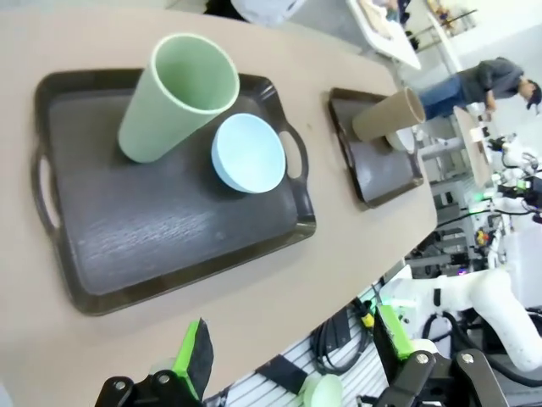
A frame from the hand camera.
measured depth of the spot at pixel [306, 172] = 51.2 cm.
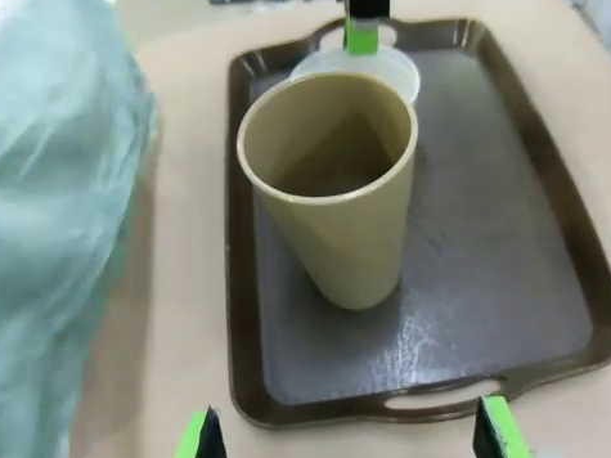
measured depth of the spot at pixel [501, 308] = 32.1 cm.
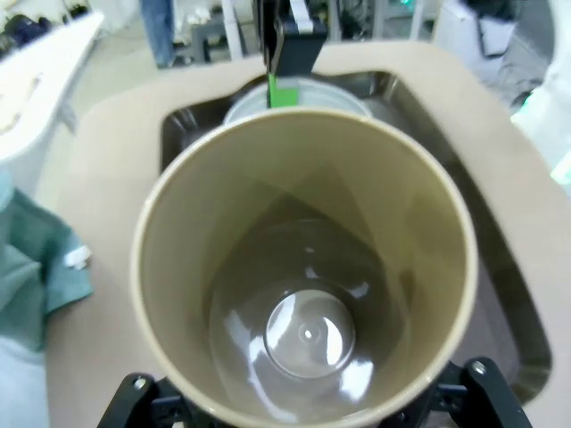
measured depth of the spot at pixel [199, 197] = 11.2 cm.
